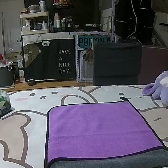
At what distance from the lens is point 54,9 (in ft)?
7.331

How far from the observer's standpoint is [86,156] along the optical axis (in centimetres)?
41.6

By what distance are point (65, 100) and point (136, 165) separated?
0.393 metres

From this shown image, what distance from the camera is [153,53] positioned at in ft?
6.864

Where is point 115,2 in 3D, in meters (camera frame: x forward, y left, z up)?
(2.097, -0.348, 0.945)

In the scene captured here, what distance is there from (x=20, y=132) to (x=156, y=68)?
6.442 ft

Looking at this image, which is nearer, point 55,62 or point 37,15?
point 37,15

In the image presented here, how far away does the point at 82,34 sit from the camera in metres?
2.233

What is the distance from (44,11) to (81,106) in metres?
1.821

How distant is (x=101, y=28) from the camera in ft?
8.292

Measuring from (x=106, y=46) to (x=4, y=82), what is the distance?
57.11 inches

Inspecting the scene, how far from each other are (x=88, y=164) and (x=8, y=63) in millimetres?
2158

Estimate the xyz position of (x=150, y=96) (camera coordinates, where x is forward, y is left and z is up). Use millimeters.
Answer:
(759, -263, -40)

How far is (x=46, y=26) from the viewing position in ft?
7.329

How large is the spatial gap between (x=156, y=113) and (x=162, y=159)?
257 millimetres

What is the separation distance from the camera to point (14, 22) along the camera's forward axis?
2.441 meters

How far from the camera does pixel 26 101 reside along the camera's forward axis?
704 mm

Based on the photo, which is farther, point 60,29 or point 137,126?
point 60,29

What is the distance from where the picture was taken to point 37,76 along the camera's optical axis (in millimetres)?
2370

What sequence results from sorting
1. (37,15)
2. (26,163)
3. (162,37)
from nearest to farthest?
(26,163)
(37,15)
(162,37)

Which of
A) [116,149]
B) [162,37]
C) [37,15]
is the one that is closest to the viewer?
[116,149]

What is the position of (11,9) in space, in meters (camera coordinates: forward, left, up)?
(2.366, 0.917, 1.027)

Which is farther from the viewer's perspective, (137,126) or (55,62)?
(55,62)
